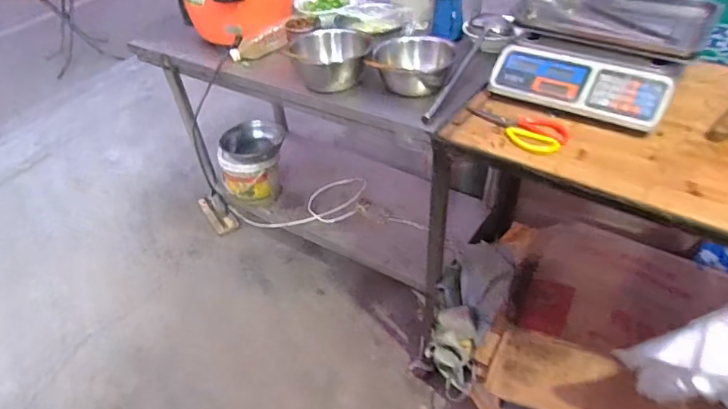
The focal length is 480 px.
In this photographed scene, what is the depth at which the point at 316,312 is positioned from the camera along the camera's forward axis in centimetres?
163.8

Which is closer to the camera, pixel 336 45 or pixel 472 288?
pixel 336 45

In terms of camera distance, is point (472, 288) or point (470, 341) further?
point (472, 288)

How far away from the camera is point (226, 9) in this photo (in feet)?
4.388

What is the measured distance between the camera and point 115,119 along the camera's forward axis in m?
2.577

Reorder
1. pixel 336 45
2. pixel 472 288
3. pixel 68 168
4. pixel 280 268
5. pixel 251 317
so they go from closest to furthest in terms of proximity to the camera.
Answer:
pixel 336 45 < pixel 472 288 < pixel 251 317 < pixel 280 268 < pixel 68 168

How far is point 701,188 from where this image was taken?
723mm

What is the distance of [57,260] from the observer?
1894 mm

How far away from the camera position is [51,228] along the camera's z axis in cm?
203.6

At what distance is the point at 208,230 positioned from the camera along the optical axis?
1.919 m

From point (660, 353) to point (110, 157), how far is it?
7.893 ft

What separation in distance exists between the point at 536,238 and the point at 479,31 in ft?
2.023

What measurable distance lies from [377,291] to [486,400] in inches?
21.73

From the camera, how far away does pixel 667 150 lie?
80.4 cm

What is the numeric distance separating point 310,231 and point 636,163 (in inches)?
44.00

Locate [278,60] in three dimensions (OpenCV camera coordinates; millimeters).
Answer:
(-242, -400, 1363)

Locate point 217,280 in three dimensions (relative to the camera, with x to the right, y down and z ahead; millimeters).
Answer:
(-541, 283, 1743)

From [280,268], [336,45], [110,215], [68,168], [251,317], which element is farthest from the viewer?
[68,168]

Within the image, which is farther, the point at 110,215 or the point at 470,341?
the point at 110,215

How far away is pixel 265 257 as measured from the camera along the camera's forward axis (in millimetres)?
1829

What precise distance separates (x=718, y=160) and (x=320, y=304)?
123.1 cm

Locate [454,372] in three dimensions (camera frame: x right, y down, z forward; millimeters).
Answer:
(239, 449, 1251)

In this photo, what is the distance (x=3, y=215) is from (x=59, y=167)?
12.97 inches
